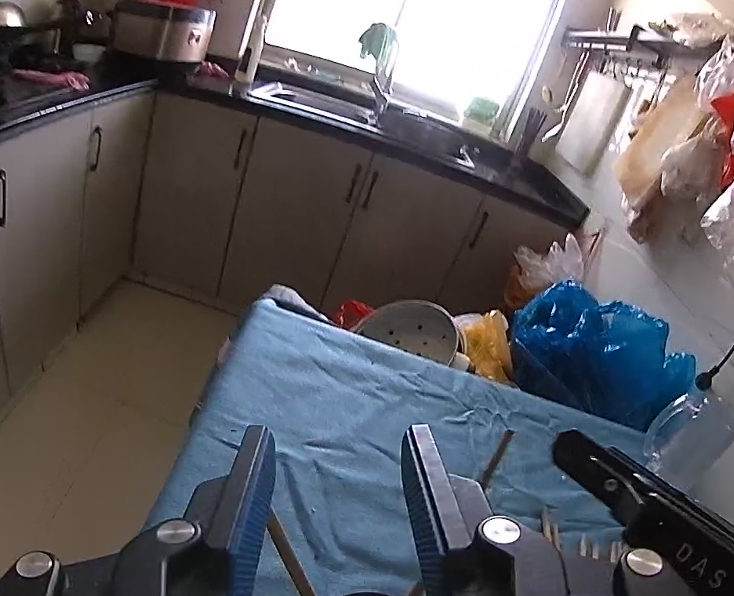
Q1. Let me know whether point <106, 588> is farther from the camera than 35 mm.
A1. Yep

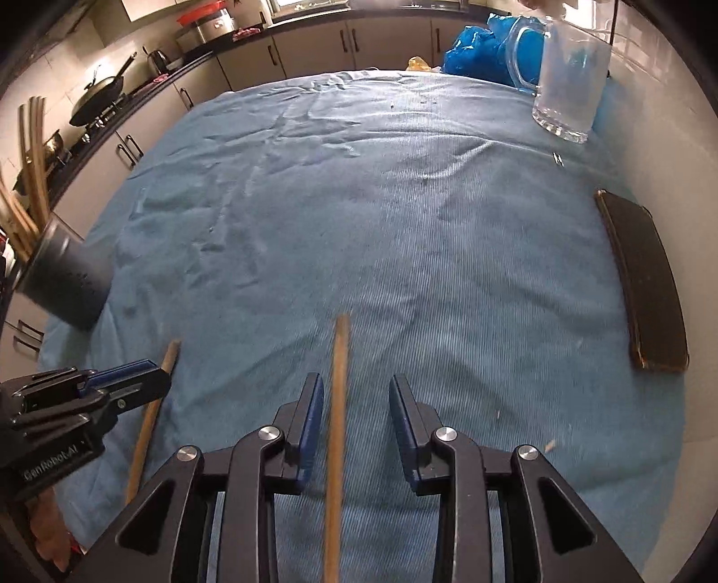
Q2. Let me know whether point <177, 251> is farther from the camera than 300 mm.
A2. Nope

